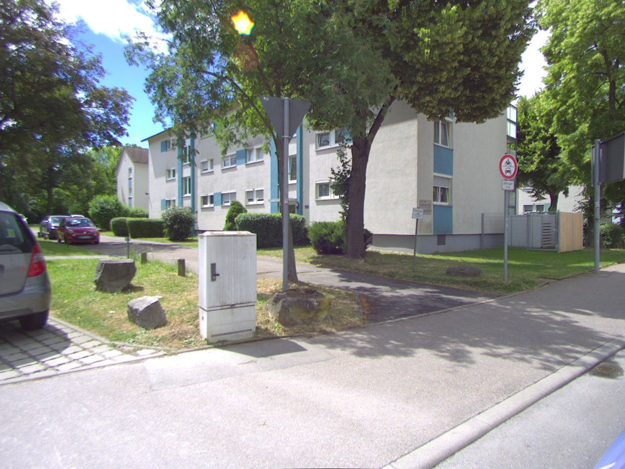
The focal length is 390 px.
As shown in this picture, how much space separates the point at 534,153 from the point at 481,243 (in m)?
14.5

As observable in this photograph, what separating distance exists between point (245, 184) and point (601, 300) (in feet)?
71.6

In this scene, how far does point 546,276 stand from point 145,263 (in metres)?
10.8

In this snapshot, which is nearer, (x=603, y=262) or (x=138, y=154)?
(x=603, y=262)

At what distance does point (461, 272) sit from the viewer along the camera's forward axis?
9.90 metres

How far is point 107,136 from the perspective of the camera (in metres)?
22.2

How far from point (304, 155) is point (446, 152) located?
785 cm

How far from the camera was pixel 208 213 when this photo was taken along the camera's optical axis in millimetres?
30508

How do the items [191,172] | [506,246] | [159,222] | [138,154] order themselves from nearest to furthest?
[506,246] → [159,222] → [191,172] → [138,154]

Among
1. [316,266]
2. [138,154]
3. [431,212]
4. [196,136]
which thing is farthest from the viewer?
[138,154]

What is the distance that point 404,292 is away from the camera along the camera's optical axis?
8182 millimetres

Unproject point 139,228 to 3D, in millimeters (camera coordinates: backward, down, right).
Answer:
(-28339, -385, -12352)

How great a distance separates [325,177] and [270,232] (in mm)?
4565

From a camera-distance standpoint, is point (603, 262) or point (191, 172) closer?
point (603, 262)

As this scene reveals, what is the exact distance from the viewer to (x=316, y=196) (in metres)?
21.1

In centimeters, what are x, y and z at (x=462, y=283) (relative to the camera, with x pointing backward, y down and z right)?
(-943, 117, 371)

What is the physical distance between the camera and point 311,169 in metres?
21.4

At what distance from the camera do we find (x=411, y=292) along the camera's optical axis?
814 cm

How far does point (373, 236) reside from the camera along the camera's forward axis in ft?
60.0

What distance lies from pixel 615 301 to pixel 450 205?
10940 millimetres

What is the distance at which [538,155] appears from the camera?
29.6 meters

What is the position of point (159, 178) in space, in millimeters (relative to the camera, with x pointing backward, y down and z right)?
(-37717, -5109, -14595)

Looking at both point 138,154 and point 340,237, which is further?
point 138,154
